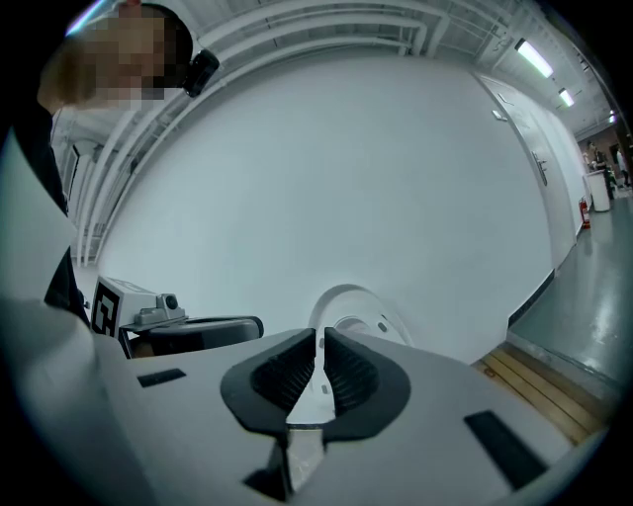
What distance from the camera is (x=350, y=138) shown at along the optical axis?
2.119ft

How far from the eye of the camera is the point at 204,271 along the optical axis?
75.4 cm

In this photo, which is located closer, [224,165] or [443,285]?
[443,285]

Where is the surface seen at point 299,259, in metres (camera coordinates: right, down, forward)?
(-0.095, 0.021, 0.674)

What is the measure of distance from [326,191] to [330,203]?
0.062 metres

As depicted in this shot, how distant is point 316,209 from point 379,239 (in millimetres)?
317

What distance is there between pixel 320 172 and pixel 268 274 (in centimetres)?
55.3

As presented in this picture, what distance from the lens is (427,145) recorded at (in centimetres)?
59.7

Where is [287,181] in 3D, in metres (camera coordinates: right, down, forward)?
(-0.162, -0.364, 0.686)

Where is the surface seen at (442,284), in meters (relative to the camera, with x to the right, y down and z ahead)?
(0.591, 0.142, 0.597)

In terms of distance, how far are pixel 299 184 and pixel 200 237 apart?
675 millimetres

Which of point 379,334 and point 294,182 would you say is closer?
point 379,334

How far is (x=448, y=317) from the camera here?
592 millimetres

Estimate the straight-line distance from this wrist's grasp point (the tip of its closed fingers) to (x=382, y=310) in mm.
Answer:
549

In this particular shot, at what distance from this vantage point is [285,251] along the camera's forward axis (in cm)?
68.3

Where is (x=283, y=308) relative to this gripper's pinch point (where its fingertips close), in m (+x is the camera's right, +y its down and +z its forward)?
(-0.169, 0.206, 0.575)

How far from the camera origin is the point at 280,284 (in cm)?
68.4

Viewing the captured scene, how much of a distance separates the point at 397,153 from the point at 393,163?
7.0cm

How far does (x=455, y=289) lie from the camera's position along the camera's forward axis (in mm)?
588

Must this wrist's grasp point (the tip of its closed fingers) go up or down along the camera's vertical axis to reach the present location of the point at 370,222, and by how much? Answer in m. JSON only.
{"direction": "up", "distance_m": 0.196}

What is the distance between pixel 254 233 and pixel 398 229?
0.682m

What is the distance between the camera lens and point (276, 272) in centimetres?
68.7

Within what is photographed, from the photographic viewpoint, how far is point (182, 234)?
0.788 meters

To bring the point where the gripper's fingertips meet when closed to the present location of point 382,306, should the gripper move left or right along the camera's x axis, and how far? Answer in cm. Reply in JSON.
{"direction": "right", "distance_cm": 25.8}
